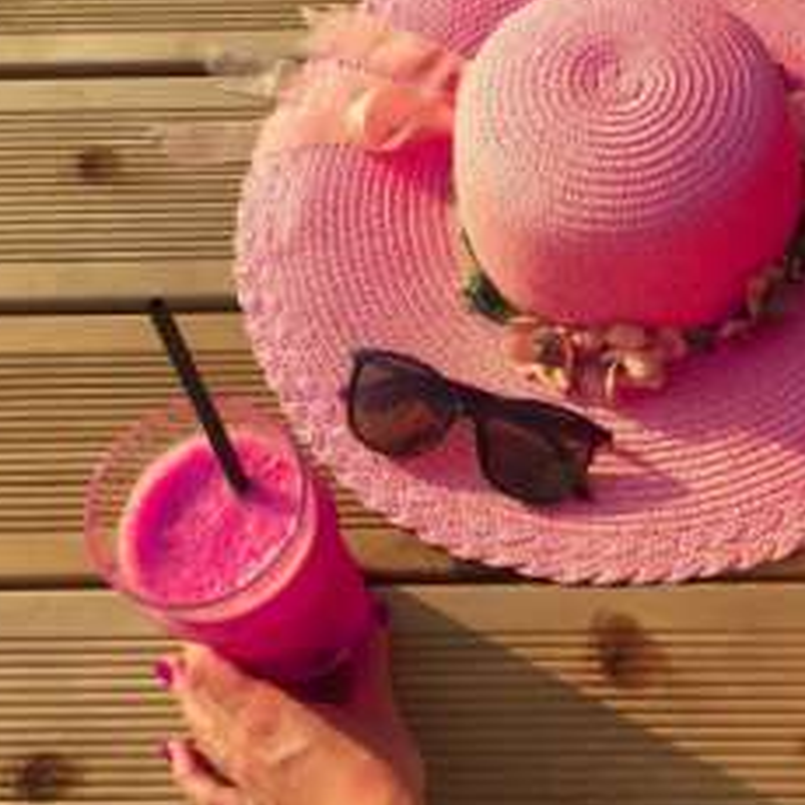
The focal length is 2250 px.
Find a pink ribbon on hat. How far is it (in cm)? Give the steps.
Pixel: (330, 92)
Endpoints: (155, 134), (467, 61)
Size in pixels = √((467 - 155)² + (134 - 61)²) = 320 px
True size ≈ 17.9 cm
Depth = focal length · true size / size in pixels = 2250 · 17.9 / 320 = 125.9 cm
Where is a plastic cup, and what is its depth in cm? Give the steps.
Pixel: (229, 544)
Endpoints: (113, 442), (351, 656)
Size in pixels = √((351 - 113)² + (656 - 442)²) = 320 px
True size ≈ 15.0 cm
Depth = focal length · true size / size in pixels = 2250 · 15.0 / 320 = 105.5 cm
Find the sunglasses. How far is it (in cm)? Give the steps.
Pixel: (502, 425)
Endpoints: (348, 383), (589, 467)
Size in pixels = √((589 - 348)² + (467 - 383)²) = 255 px
True size ≈ 13.1 cm
Depth = focal length · true size / size in pixels = 2250 · 13.1 / 255 = 115.6 cm
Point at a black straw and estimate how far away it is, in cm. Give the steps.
Pixel: (197, 393)
Endpoints: (152, 299), (243, 491)
Size in pixels = √((243 - 152)² + (491 - 299)²) = 212 px
True size ≈ 9.4 cm
Depth = focal length · true size / size in pixels = 2250 · 9.4 / 212 = 99.8 cm
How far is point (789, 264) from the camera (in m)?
1.19
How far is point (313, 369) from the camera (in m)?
1.21
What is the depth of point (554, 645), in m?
1.18
